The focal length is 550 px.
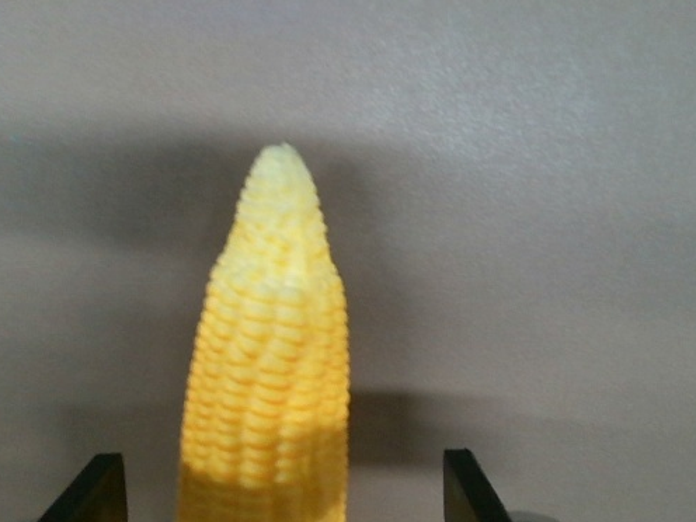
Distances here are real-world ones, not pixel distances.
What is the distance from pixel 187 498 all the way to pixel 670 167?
0.15 meters

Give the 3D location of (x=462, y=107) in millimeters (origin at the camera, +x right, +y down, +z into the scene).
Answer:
(31, -41, 148)

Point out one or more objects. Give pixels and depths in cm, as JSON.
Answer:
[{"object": "corn", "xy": [265, 386], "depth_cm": 12.5}]

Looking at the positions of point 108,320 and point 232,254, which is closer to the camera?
point 232,254

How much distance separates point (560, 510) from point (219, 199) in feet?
0.47

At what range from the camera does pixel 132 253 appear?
15.4 centimetres

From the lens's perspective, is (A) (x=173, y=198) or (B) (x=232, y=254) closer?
(B) (x=232, y=254)

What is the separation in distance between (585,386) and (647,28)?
0.10 m

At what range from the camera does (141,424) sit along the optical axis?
0.17m

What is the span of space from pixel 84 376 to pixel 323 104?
0.356 ft

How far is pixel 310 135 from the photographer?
149 millimetres

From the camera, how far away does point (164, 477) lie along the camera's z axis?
0.17m

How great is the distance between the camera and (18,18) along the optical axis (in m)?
0.14

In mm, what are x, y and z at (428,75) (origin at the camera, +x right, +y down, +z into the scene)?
(21, -50, 146)

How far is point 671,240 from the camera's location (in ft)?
0.51

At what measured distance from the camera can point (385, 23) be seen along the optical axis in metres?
0.14

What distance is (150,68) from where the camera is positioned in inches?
5.66
